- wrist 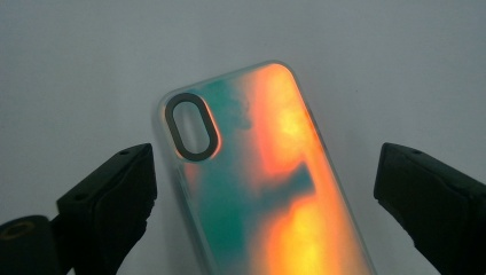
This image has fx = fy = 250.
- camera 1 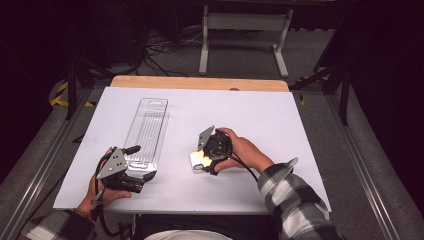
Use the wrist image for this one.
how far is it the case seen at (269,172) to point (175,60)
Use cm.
7.7 centimetres

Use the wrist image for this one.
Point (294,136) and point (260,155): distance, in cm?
2.2 centimetres

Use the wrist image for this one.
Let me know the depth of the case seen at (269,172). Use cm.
13.2 centimetres

